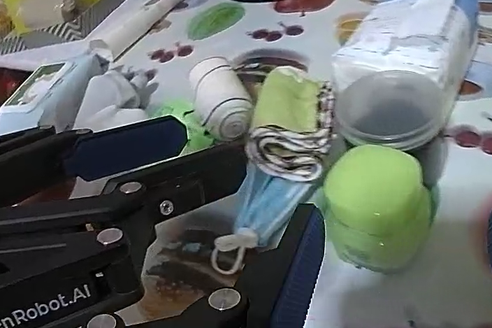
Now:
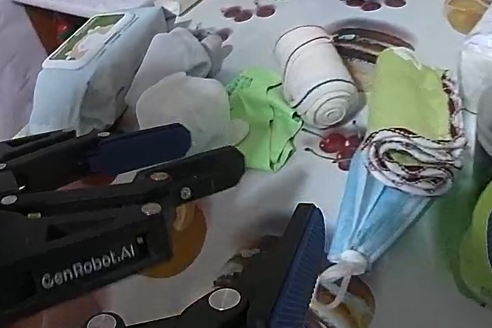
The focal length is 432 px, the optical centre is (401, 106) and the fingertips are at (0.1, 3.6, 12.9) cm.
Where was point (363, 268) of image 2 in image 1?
[254, 241]
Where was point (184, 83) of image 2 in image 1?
[116, 114]
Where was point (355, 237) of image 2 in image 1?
[246, 216]
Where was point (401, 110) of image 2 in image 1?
[275, 112]
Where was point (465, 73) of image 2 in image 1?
[338, 80]
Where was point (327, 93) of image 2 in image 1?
[228, 110]
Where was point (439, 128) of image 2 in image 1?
[307, 123]
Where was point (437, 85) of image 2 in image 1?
[314, 93]
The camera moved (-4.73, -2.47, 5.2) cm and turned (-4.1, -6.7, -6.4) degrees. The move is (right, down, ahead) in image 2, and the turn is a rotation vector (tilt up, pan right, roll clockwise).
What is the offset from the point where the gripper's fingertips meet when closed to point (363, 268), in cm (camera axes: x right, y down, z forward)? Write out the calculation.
Match in image 1: (254, 241)
Lens distortion: noticeable, but triangulation still works here
Corrected for the turn = (254, 241) rotated by (4.1, 6.7, 6.4) degrees = (299, 190)
Disparity in y = 190 - 268 = -78 px
Pixels from centre = 190 - 106 = 84 px
Depth = (focal length × move down - pixels from centre × move ahead) / disparity = (432 × (-2.47) - 84 × 5.2) / (-78) = (-1067.04 - 436.8) / (-78) = -1503.84 / (-78) = 19.3 cm
Right of the camera ≈ -1.8 cm
Down from the camera ≈ 7.6 cm
From the fingertips = (right, down, depth) - fingertips = (-1.8, 7.6, 19.3) - (0.1, 3.6, 12.9) = (-1.9, 4.0, 6.4) cm
If I closed now, would that point be between the fingertips? no
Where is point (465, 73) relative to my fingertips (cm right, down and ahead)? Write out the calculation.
Match in image 1: (338, 80)
Lens distortion: small
Corrected for the turn = (338, 80) rotated by (4.1, 6.7, 6.4) degrees = (394, 45)
Disparity in x = 394 - 465 = -71 px
Pixels from centre = 394 - 401 = -7 px
Depth = (focal length × move right - pixels from centre × move ahead) / disparity = (432 × (-4.73) - (-7) × 5.2) / (-71) = (-2043.36 - (-36.4)) / (-71) = -2006.96 / (-71) = 28.3 cm
Right of the camera = (x - centre x) × depth / focal length = (465 - 401) × 28.3 / 432 = 4.2 cm
Down from the camera = (y - centre y) × depth / focal length = (73 - 106) × 28.3 / 432 = -2.2 cm
From the fingertips = (right, down, depth) - fingertips = (4.2, -2.2, 28.3) - (0.1, 3.6, 12.9) = (4.1, -5.8, 15.4) cm
If I closed now, would that point be between the fingertips? no
